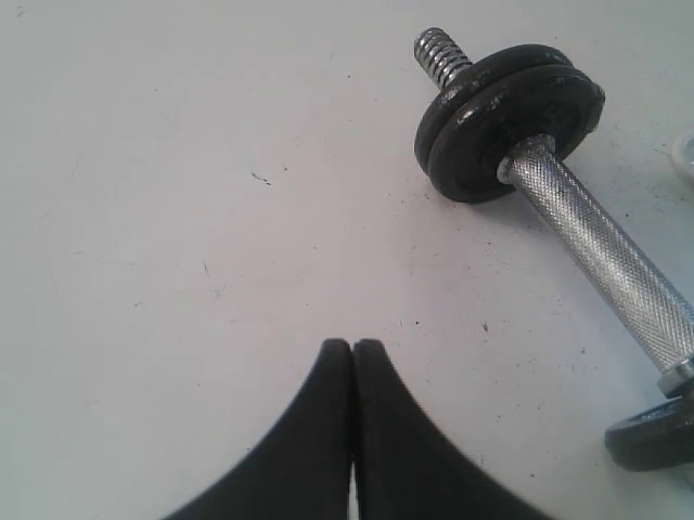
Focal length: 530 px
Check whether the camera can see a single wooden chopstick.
no
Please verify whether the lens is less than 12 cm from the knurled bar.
no
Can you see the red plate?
no
